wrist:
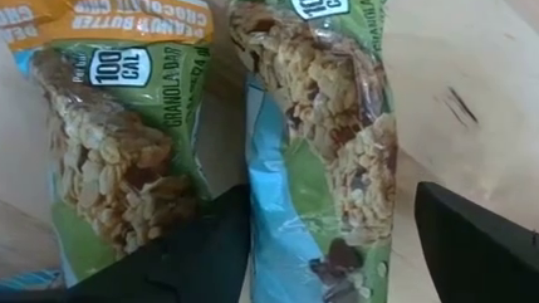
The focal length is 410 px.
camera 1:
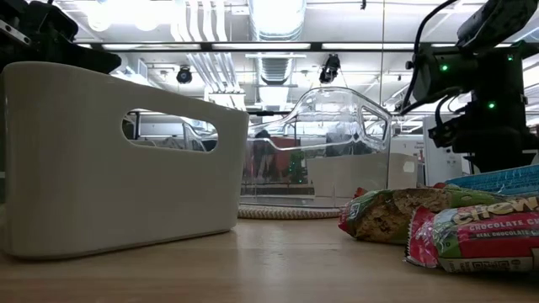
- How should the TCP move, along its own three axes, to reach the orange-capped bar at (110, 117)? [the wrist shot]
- It needs 1.8 inches to the left, 1.3 inches up and 0.9 inches back.
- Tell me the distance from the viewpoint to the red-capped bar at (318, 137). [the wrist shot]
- Approximately 3.0 inches.
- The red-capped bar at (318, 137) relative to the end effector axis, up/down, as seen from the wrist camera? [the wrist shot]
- It's 1.1 inches up.
